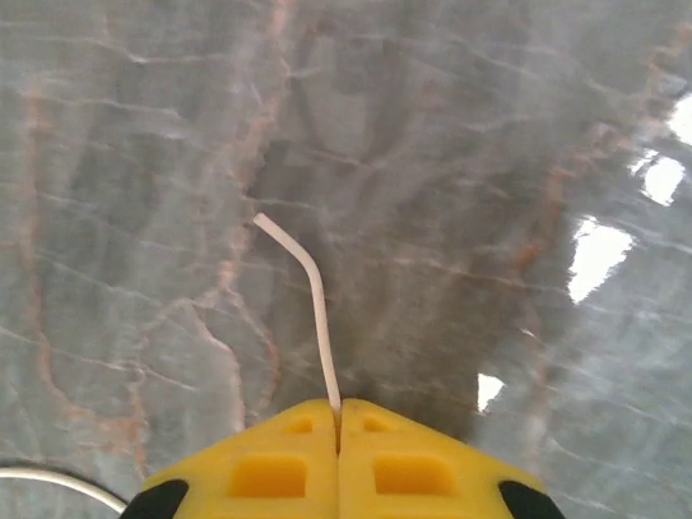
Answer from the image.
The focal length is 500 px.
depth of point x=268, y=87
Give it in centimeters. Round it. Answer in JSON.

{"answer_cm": 7}

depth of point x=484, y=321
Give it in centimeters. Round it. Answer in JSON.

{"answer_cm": 8}

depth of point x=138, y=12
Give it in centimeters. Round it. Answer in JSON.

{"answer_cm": 7}

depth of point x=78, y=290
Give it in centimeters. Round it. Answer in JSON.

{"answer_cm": 9}

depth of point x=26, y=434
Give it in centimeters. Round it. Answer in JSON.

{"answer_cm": 11}

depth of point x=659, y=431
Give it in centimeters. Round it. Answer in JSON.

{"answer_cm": 9}

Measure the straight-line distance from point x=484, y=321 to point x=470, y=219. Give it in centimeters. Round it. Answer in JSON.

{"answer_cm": 2}

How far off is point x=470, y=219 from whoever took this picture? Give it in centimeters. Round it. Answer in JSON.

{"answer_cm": 8}

